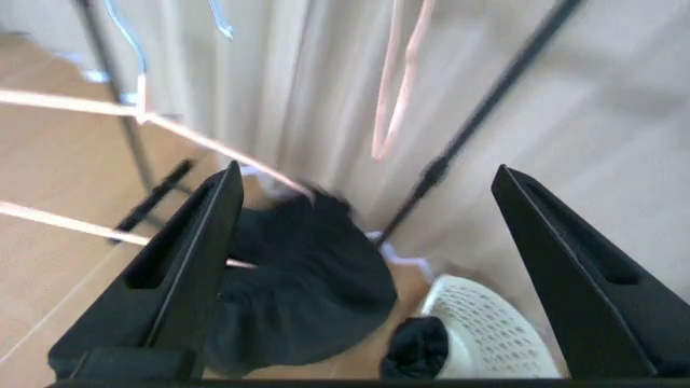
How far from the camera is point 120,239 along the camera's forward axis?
1124 millimetres

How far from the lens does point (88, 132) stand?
1292mm

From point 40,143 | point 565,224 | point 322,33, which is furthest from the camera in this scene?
point 40,143

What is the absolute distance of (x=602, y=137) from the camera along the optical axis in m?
0.729

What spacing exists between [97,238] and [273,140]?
64.6 cm

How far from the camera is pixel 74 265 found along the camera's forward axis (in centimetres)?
105.0

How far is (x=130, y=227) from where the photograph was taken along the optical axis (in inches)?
45.30

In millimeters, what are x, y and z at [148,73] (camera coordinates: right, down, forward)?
(-656, -396, 1173)

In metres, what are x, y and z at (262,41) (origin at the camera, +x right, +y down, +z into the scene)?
(-0.210, -0.392, 0.913)

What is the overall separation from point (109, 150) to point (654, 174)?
63.66 inches

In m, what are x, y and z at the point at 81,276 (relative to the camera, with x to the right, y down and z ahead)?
(-0.787, 0.258, 1.040)

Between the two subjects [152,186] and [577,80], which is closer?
[577,80]

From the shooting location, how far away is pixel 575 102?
70.4 cm

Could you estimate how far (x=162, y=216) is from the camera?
47.27 inches

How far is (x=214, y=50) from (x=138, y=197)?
1.939 feet

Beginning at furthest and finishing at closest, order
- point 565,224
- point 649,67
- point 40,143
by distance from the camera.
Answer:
point 40,143, point 649,67, point 565,224

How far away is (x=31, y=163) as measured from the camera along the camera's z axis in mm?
1171

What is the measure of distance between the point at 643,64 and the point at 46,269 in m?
1.527

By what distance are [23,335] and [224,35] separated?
97.8 cm

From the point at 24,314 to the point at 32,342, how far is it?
8.5 cm

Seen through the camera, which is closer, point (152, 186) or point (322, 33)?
point (322, 33)

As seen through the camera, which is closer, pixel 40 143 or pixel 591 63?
pixel 591 63

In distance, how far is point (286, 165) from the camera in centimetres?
131.5
